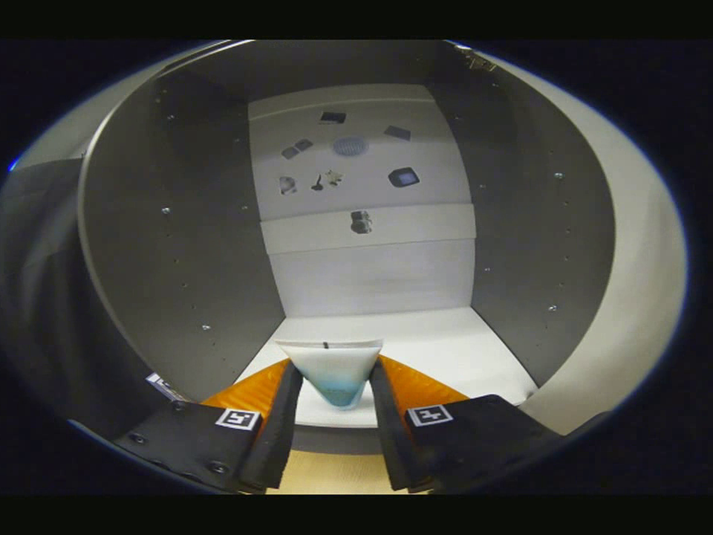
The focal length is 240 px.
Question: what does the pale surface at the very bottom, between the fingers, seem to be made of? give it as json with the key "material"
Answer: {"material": "wood"}

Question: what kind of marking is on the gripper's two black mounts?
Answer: black and white square tags

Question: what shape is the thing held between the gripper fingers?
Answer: like a cone, narrowing downwards

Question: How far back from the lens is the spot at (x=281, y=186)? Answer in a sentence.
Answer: The depth of the spot at (x=281, y=186) is 14.7 in.

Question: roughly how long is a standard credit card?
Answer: a standard credit card is about 8.6 cm long.

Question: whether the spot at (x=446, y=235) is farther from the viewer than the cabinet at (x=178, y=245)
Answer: yes

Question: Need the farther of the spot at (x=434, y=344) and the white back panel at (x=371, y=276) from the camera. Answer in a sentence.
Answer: Given the spot at (x=434, y=344) and the white back panel at (x=371, y=276), the farther one from the lens is the white back panel at (x=371, y=276).

